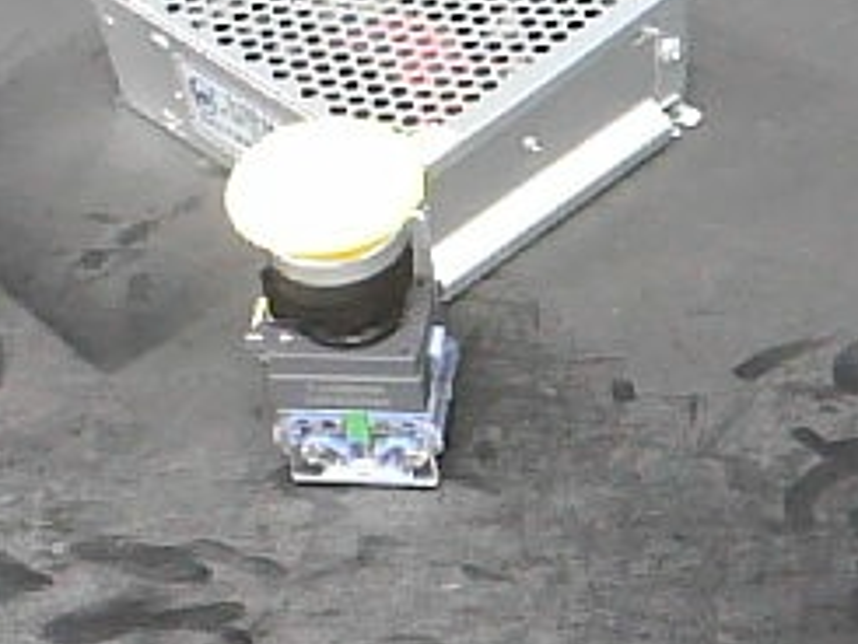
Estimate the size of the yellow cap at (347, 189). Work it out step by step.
Physical size ≈ 3.8 cm
Edges: (225, 189), (421, 189)
Size in the image = 421 - 225 = 196 px
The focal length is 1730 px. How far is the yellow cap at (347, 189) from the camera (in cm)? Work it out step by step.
Depth = focal length · physical size / size in the image = 1730 · 3.8 / 196 = 33.5 cm
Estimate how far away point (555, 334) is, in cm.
40.9
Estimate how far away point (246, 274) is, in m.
0.431
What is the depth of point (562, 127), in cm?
42.5
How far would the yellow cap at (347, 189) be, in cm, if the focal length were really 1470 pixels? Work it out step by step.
Depth = focal length · physical size / size in the image = 1470 · 3.8 / 196 = 28.5 cm
